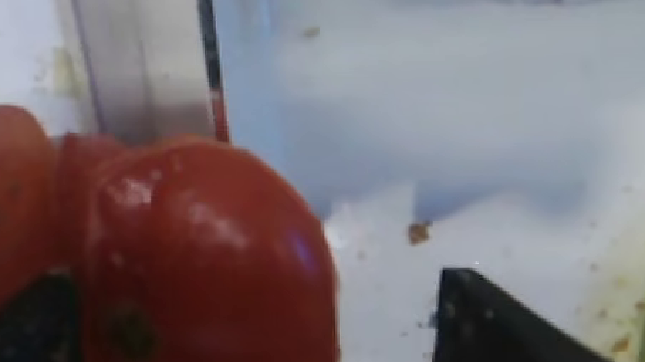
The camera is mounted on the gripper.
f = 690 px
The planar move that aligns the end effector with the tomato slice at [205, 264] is 0.9 centimeters left and 1.5 centimeters up.
